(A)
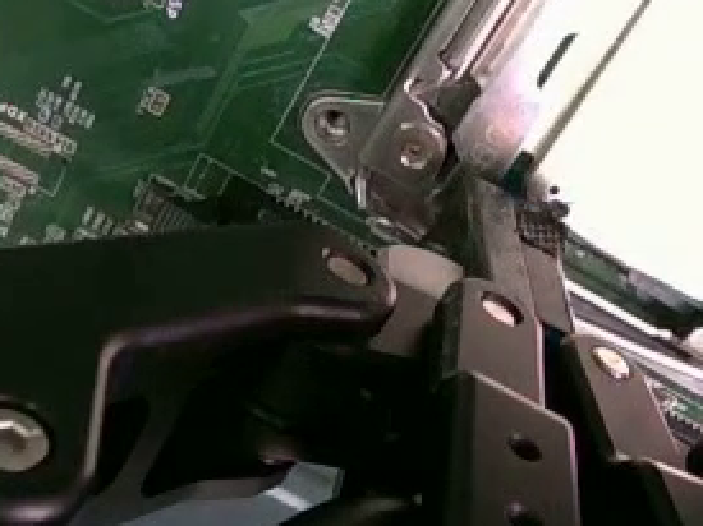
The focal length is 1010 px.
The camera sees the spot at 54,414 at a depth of 76 mm.
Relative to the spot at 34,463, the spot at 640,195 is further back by 79 mm.
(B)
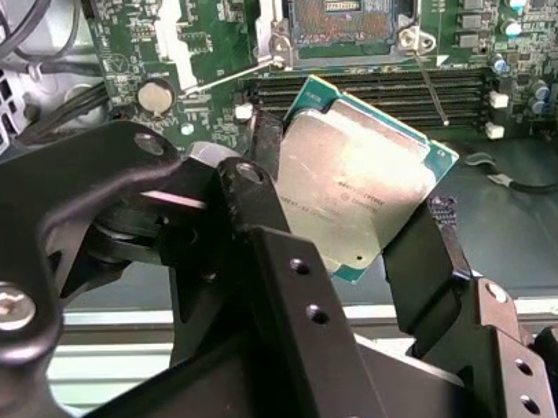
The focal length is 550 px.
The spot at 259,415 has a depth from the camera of 69 mm.
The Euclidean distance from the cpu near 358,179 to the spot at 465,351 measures 56 mm.
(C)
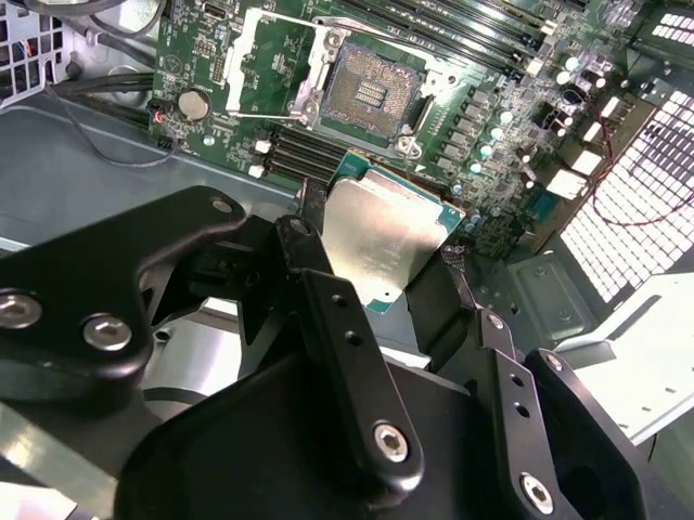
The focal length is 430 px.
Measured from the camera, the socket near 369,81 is 288 mm away.
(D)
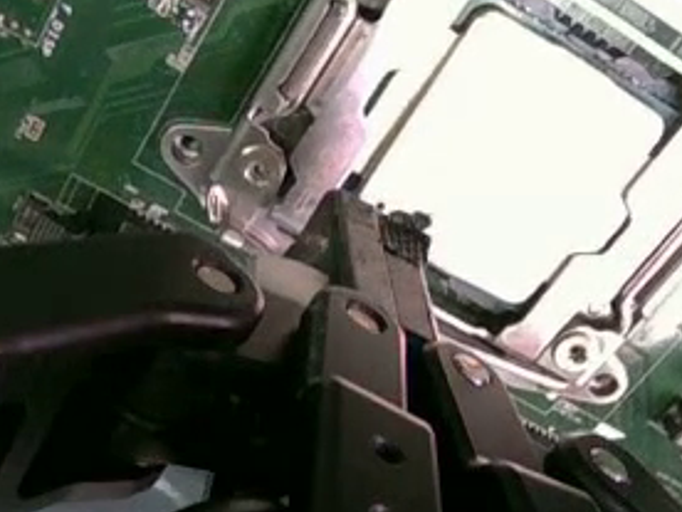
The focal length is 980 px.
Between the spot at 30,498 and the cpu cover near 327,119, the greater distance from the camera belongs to the cpu cover near 327,119.
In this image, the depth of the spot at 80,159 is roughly 175 mm.
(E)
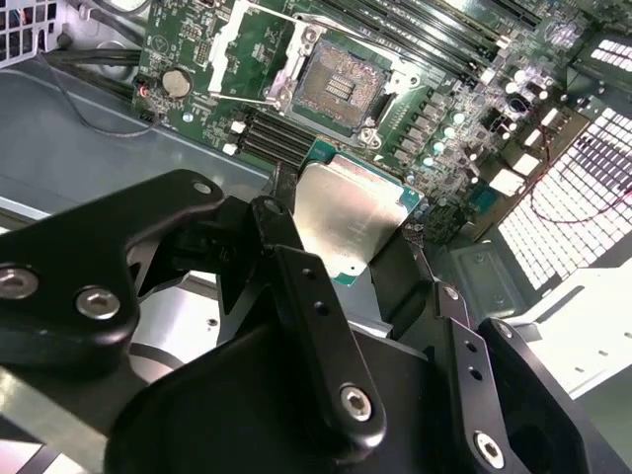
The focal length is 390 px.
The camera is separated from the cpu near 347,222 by 148 mm.
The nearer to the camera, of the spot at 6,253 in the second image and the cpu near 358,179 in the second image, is the spot at 6,253 in the second image.
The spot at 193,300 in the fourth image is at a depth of 104 mm.
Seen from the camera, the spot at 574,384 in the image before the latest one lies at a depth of 194 mm.
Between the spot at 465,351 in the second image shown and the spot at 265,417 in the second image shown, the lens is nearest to the spot at 265,417 in the second image shown.
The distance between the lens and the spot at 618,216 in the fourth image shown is 174 mm.
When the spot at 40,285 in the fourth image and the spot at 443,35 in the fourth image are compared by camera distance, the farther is the spot at 443,35 in the fourth image.
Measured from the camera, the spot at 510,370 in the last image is 103 mm away.
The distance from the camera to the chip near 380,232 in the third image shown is 143 mm.
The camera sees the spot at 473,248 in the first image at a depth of 136 mm.
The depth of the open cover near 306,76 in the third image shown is 288 mm.
